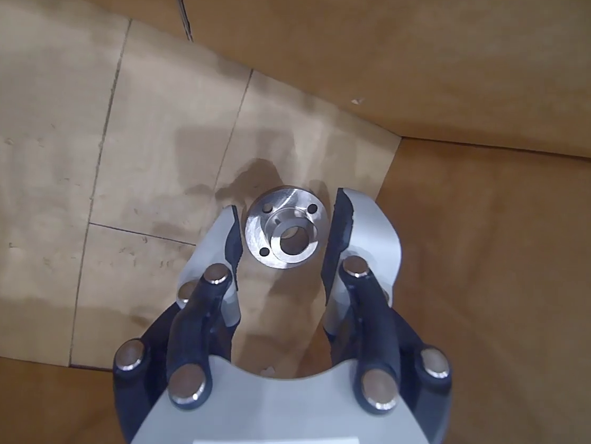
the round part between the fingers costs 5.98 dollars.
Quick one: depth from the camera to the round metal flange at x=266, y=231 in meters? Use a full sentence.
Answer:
The camera depth at the round metal flange at x=266, y=231 is 0.160 m.
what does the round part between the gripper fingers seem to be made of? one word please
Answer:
metal
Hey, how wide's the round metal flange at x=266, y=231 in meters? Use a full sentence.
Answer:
Measured across, the round metal flange at x=266, y=231 comes to 0.055 m.
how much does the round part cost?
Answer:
5.98 dollars
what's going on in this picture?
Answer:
a two-fingered gripper is reaching down over a round, shiny metal part with holes in it, lying in what looks like a cardboard box.
